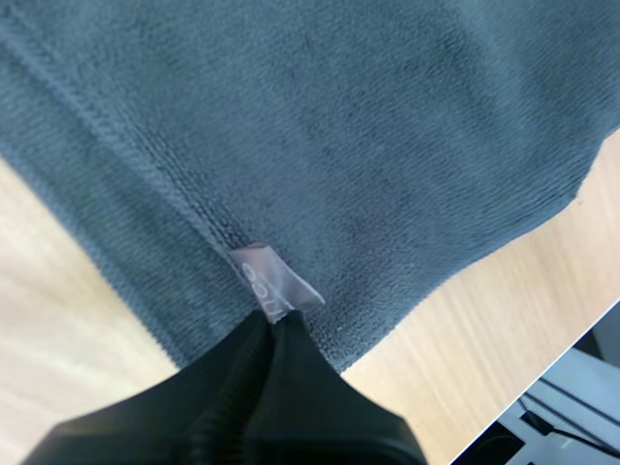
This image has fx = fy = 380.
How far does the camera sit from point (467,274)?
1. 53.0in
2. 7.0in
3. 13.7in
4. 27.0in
2
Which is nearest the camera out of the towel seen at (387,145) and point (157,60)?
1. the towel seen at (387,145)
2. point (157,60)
2
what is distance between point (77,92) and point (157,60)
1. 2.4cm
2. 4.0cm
1
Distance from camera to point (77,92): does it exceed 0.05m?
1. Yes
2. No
1
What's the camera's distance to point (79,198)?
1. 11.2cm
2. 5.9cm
1
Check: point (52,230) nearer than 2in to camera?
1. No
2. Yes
1
